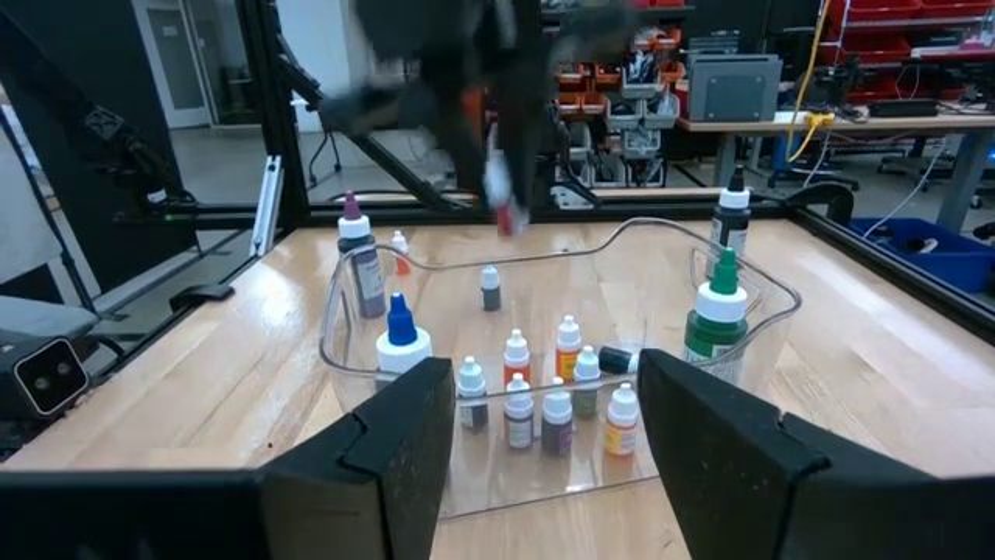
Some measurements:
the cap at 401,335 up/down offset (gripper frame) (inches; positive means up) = -2.3
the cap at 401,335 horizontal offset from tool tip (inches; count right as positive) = -2.4
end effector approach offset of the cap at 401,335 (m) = 0.132
